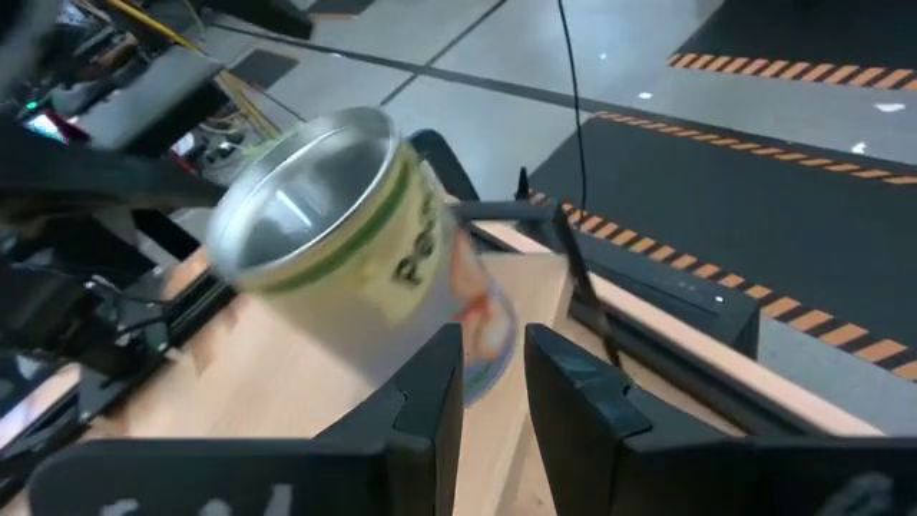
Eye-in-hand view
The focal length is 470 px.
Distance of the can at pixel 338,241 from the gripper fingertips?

4.7cm

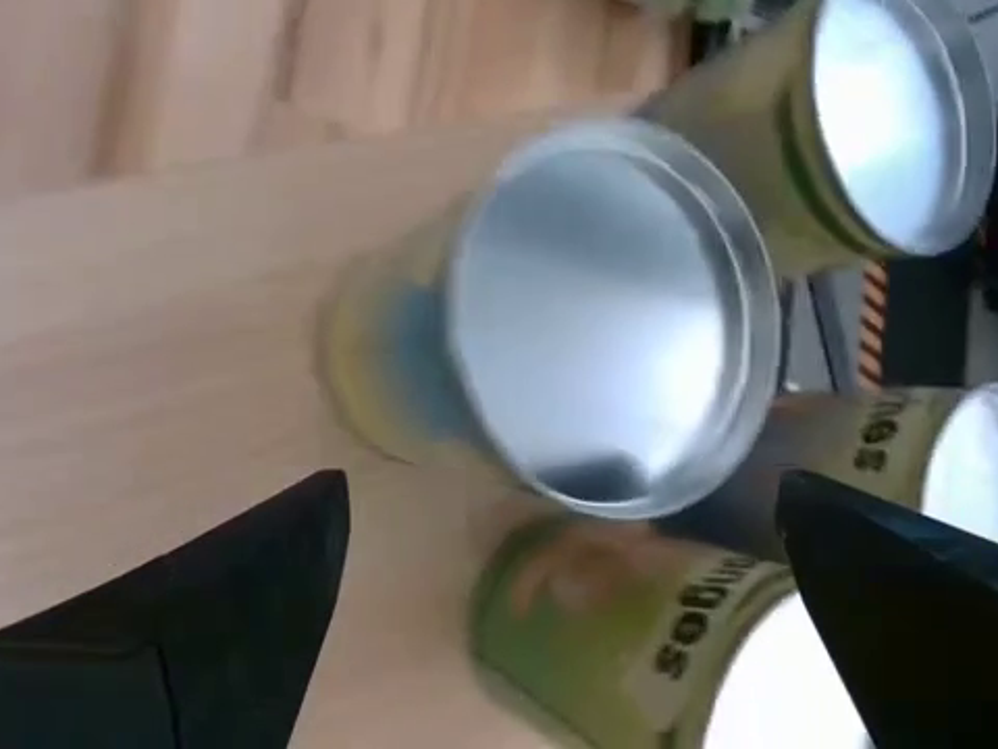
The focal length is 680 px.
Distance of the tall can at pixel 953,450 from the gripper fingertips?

10.9cm

